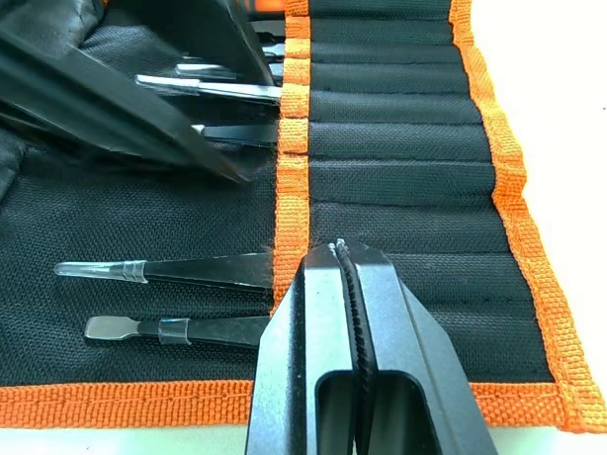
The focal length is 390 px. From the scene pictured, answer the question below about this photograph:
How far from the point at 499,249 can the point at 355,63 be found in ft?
0.31

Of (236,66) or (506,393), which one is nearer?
(506,393)

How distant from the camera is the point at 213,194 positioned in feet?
0.42

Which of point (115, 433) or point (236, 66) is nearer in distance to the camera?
point (115, 433)

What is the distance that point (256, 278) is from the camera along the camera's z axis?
0.11 m

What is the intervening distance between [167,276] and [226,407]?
39 millimetres

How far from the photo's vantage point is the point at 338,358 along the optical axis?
0.06 meters

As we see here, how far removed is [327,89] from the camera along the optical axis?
0.15 metres

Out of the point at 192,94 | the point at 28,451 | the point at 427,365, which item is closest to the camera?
the point at 427,365

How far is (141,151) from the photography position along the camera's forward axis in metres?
0.11

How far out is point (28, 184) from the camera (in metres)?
0.13

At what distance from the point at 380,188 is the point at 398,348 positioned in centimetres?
7.5

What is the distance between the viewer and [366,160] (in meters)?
0.13

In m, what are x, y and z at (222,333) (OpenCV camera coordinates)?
(-0.022, 0.029, 0.105)

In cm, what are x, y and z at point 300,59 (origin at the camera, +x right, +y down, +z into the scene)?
(-0.2, -7.0, 16.1)

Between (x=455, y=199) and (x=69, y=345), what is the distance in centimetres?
12.5

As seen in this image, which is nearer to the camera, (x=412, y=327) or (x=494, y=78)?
(x=412, y=327)

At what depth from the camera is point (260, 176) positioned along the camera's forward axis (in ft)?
0.43

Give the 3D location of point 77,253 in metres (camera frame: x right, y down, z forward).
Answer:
(-0.069, 0.008, 0.118)

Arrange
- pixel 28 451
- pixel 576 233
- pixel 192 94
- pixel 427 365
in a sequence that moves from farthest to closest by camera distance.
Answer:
1. pixel 192 94
2. pixel 576 233
3. pixel 28 451
4. pixel 427 365

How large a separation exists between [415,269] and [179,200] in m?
0.08

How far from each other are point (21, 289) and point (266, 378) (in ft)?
0.31

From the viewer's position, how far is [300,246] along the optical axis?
0.12 metres
